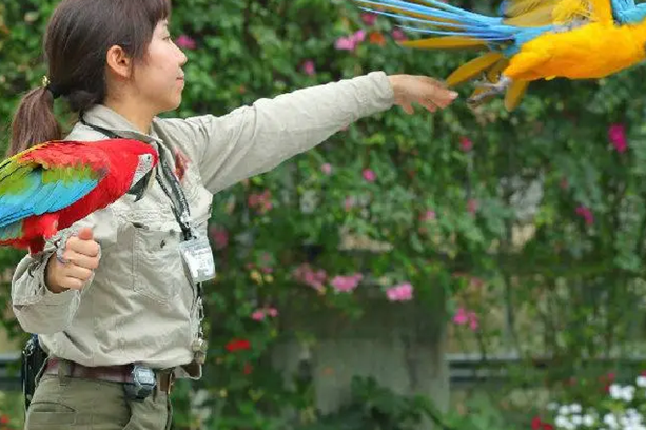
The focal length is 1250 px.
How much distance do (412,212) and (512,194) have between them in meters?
0.61

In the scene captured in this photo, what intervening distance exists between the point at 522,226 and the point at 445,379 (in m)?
0.76

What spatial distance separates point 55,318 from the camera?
1644 mm

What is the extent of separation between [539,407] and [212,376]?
1579 millimetres

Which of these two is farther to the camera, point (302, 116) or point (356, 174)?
point (356, 174)

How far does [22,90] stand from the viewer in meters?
4.65

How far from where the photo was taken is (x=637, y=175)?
541 cm

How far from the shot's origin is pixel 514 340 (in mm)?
5805

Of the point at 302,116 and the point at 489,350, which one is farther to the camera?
the point at 489,350

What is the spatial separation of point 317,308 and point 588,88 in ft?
4.76

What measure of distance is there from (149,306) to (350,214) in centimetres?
302

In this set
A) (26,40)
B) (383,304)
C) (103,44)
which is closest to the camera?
(103,44)

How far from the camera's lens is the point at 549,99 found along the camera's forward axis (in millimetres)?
5267

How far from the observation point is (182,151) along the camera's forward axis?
2051 millimetres

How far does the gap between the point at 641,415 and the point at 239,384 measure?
1.81 meters

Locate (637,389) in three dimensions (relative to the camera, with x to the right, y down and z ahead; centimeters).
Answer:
(142, 79, 572)

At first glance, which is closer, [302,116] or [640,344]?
[302,116]

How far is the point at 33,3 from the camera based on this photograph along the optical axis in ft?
15.1

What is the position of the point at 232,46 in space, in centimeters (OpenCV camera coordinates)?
(-34, -62, 462)

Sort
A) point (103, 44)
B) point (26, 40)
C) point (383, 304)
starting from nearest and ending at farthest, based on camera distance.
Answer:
1. point (103, 44)
2. point (26, 40)
3. point (383, 304)

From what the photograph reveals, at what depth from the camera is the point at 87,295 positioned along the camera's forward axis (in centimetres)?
184

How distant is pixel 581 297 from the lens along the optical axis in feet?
19.1

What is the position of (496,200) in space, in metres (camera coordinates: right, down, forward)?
(0.72, -0.06, 5.22)
